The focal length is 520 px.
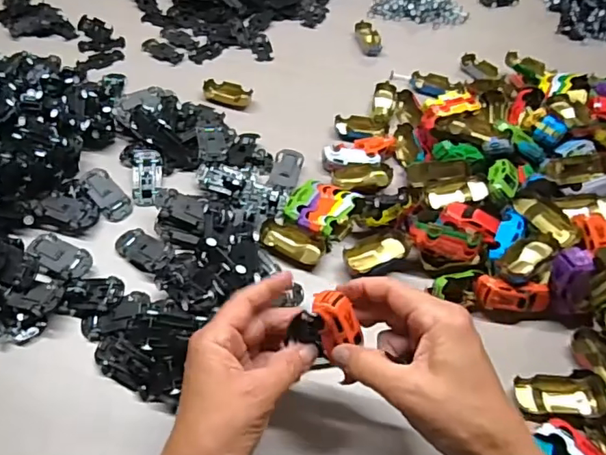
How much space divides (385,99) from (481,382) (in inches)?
17.09

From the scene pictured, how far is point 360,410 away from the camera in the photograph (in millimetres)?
429

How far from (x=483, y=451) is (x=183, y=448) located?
0.166 metres

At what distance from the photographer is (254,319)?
37.8 cm

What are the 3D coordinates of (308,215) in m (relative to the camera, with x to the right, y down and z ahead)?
(0.003, -0.014, 0.514)

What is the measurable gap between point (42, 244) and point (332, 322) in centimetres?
29.1

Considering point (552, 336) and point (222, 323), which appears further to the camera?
point (552, 336)

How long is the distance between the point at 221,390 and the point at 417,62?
0.573 meters

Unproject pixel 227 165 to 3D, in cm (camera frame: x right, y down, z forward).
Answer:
(-8.3, -6.7, 54.8)

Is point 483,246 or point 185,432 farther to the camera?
point 483,246

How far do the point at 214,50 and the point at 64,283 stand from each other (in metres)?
0.407

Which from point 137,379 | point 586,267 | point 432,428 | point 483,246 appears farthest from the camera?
point 483,246

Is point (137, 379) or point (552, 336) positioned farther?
point (552, 336)

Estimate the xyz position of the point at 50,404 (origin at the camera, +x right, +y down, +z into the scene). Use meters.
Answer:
(-0.198, 0.137, 0.399)

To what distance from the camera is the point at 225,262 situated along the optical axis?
1.504 feet

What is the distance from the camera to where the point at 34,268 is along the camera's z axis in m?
0.441

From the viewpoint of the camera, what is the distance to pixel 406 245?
0.514m

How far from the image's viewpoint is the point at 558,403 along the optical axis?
1.545ft

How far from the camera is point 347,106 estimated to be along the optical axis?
66.3 cm

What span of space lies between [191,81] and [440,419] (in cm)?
50.3

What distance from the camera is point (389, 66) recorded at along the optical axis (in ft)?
2.376

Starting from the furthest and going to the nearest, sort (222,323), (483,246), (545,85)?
1. (545,85)
2. (483,246)
3. (222,323)

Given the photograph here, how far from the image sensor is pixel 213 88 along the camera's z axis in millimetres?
641
